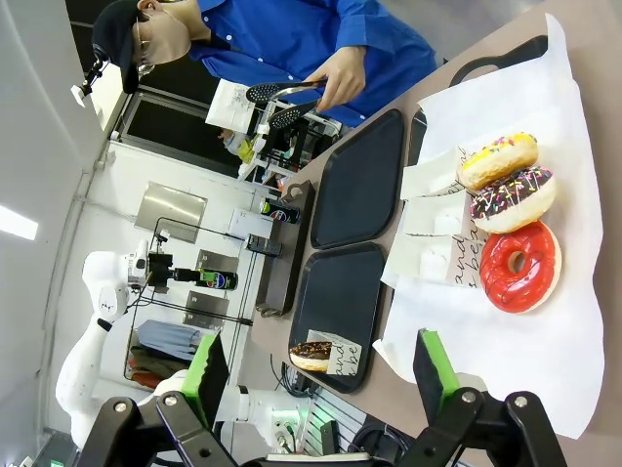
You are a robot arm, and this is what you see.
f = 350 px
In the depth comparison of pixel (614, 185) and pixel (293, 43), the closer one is pixel (614, 185).
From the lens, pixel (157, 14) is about six hundred twenty-five millimetres away.
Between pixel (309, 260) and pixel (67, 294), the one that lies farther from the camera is pixel (67, 294).
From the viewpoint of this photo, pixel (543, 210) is two hundred fifty-six millimetres away.
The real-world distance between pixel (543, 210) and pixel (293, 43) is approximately six hundred twenty-seven millimetres.
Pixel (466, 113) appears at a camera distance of four hundred forty-three millimetres.
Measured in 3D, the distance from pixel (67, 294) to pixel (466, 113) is three thousand five hundred seventy-five millimetres.
